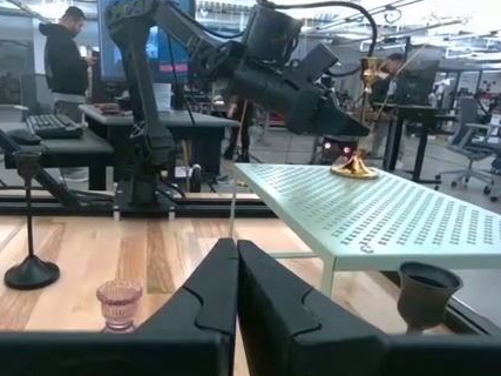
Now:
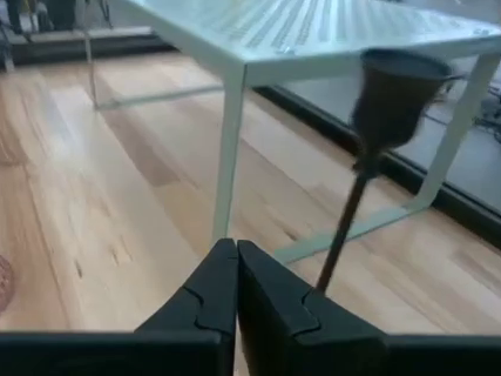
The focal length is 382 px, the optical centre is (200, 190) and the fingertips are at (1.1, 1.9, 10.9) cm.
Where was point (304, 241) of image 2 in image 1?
out of view
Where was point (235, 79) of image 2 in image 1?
[328, 263]
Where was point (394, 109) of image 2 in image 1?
[426, 303]
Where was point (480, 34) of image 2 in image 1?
out of view
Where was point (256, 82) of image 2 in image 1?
[344, 268]
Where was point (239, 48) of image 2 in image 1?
[334, 243]
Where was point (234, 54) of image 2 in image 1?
[328, 247]
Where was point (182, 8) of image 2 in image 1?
[301, 202]
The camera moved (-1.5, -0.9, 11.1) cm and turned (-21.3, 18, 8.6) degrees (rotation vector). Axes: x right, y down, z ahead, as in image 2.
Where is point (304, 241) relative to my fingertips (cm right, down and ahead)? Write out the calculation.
Same point in image 1: out of view, so can't triangulate
Depth: about 30.5 cm
Right of the camera = (x - centre x) * depth / focal length = (304 - 200) * 30.5 / 382 = 8.3 cm
Down from the camera = (y - centre y) * depth / focal length = (241 - 190) * 30.5 / 382 = 4.1 cm
From the fingertips = (right, down, depth) - fingertips = (8.3, 4.1, 30.5) - (1.1, 1.9, 10.9) = (7.2, 2.2, 19.6) cm
If I closed now, would that point be between the fingertips? no
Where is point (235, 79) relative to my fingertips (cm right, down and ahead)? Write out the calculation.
Same point in image 1: (328, 263)
Lens distortion: small
With the camera's turn undone = (328, 263) rotated by (21.3, -18, -8.6) degrees = (201, 108)
Shift in x = 201 - 235 = -34 px
Pixels from centre = 201 - 200 = 1 px
Depth = (focal length * move right - pixels from centre * move ahead) / shift = (382 * (-1.5) - 1 * 11.1) / (-34) = (-573 - 11.1) / (-34) = -584.1 / (-34) = 17.2 cm
Right of the camera = (x - centre x) * depth / focal length = (235 - 200) * 17.2 / 382 = 1.6 cm
Down from the camera = (y - centre y) * depth / focal length = (79 - 190) * 17.2 / 382 = -5.0 cm
From the fingertips = (right, down, depth) - fingertips = (1.6, -5.0, 17.2) - (1.1, 1.9, 10.9) = (0.5, -6.9, 6.3) cm
If I closed now, would that point be between the fingertips? no
